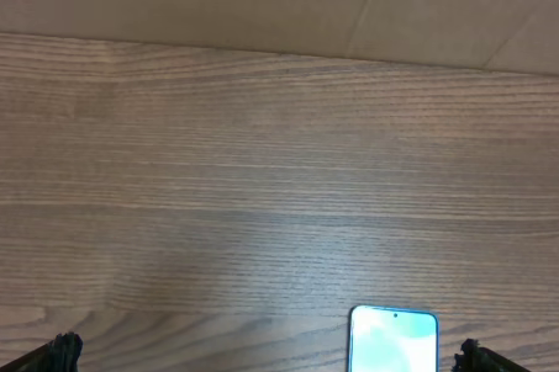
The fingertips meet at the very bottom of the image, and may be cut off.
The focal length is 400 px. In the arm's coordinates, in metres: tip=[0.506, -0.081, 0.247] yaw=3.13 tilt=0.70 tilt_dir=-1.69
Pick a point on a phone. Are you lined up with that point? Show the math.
Phone: at (393, 343)
Going straight down, the gripper lands at: (242, 333)
Error right in the picture ≈ 0.126 m
Error up in the picture ≈ -0.007 m
Picture right, in the arm's axes = (cos(yaw), sin(yaw)) = (cos(3.13), sin(3.13)) = (-1.000, 0.012)
Picture up, in the arm's axes = (-sin(yaw), cos(yaw)) = (-0.012, -1.000)
Move = error right · picture right + error up · picture up = 0.126 · (-1.000, 0.012) + (-0.007) · (-0.012, -1.000) = (-0.126, 0.009) m
New position = tip + move = (0.506, -0.081) + (-0.126, 0.009) = (0.380, -0.072) m
Length of the move = √((-0.126)² + 0.009²) = 0.126 m
Lined up (within 0.02 m)? 0.126 ≥ 0.02, so no
